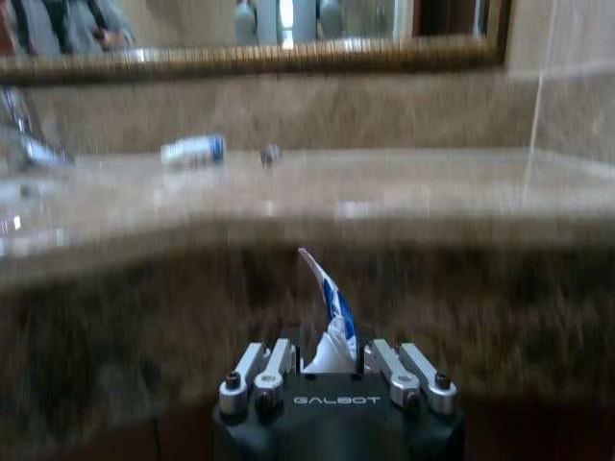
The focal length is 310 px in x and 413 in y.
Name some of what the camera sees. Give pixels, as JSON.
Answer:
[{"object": "white toiletry tube", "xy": [330, 313]}]

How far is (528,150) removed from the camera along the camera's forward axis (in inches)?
25.48
